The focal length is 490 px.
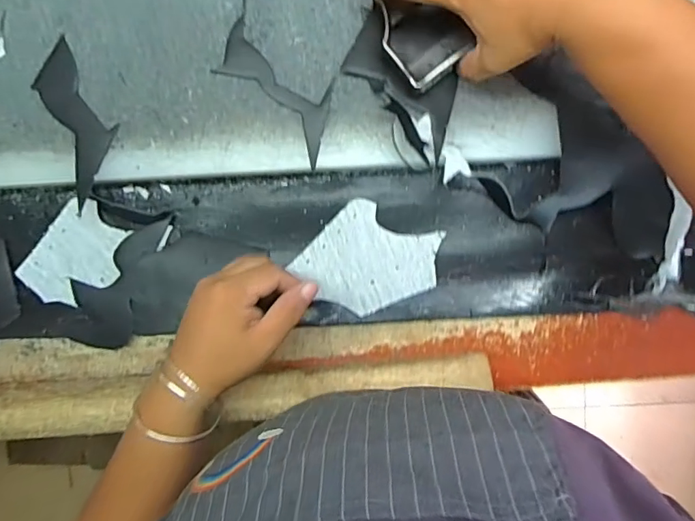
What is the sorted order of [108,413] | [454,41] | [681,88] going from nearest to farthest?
[681,88], [454,41], [108,413]

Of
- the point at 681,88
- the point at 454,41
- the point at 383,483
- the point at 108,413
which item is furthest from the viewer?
the point at 108,413

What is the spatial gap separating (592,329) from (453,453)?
0.886ft

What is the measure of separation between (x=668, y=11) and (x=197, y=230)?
409mm

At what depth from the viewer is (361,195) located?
0.468 m

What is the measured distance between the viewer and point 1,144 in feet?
1.491

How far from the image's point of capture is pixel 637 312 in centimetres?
44.3

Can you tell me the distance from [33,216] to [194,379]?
26.6 centimetres

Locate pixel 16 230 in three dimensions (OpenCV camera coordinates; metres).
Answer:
(-0.315, -0.029, 0.487)

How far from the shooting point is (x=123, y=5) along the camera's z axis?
0.438 m

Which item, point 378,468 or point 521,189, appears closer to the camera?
point 378,468

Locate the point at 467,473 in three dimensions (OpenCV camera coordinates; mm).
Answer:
(60, 107, 243)

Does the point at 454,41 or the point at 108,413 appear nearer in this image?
the point at 454,41

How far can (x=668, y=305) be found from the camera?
0.442m

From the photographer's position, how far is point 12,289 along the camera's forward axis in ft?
1.586

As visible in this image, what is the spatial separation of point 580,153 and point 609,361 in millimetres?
199

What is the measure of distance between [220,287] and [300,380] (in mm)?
131

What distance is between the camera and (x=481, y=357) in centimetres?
45.0

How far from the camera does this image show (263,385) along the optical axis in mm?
447

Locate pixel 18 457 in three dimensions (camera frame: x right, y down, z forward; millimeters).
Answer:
(-853, 513, 1324)

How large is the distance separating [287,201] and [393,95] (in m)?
0.140

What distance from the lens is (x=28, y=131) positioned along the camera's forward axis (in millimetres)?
453

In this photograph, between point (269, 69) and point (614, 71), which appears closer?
point (614, 71)
